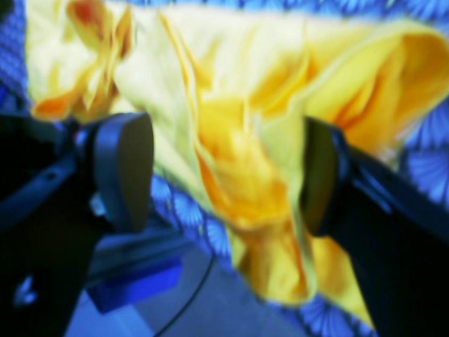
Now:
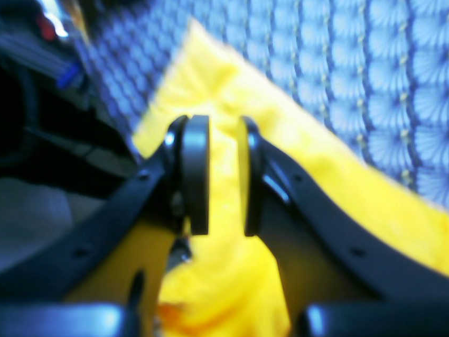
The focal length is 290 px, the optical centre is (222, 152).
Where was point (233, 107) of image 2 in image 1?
[67, 22]
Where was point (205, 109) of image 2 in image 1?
[55, 39]
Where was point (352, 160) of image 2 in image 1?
[144, 12]
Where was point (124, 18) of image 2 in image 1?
[8, 19]
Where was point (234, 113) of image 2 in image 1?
[69, 26]
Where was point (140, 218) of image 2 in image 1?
on the gripper
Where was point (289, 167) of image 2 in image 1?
on the gripper
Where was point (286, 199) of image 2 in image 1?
on the gripper
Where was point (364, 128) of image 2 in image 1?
out of view
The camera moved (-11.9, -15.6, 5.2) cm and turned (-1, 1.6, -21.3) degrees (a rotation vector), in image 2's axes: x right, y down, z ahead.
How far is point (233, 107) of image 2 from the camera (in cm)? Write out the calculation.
In image 1: (67, 22)
Lens distortion: small
Corrected for the turn = (67, 22) rotated by (1, -1.6, 21.3) degrees = (116, -36)
Parallax in y = -36 - 107 = -143 px
Pixels from centre = -36 - 152 = -188 px
Depth = (focal length * move down - pixels from centre * move ahead) / parallax = (290 * (-15.6) - (-188) * 5.2) / (-143) = (-4524 - (-977.6)) / (-143) = -3546.4 / (-143) = 24.8 cm
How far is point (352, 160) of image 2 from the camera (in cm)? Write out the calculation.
In image 1: (144, 12)
Lens distortion: small
Corrected for the turn = (144, 12) rotated by (1, -1.6, 21.3) degrees = (193, -16)
Parallax in y = -16 - 160 = -176 px
Pixels from centre = -16 - 152 = -168 px
Depth = (focal length * move down - pixels from centre * move ahead) / parallax = (290 * (-15.6) - (-168) * 5.2) / (-176) = (-4524 - (-873.6)) / (-176) = -3650.4 / (-176) = 20.7 cm
